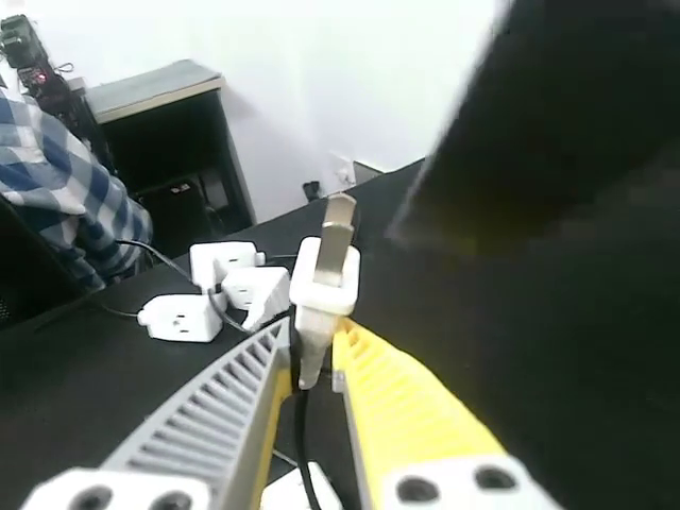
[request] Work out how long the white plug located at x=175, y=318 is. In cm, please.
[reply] 6.4 centimetres.
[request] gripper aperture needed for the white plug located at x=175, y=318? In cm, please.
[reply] 3.3 centimetres.
